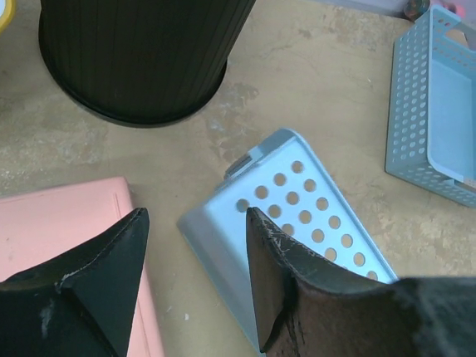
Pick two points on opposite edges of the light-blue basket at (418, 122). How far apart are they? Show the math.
Actual size ≈ 28.9 cm
Edge pixels: (430, 9), (430, 190)
Size in the image = 190 − 9 = 181 px
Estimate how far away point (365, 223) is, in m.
0.47
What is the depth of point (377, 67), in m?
0.56
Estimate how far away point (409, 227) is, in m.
0.49
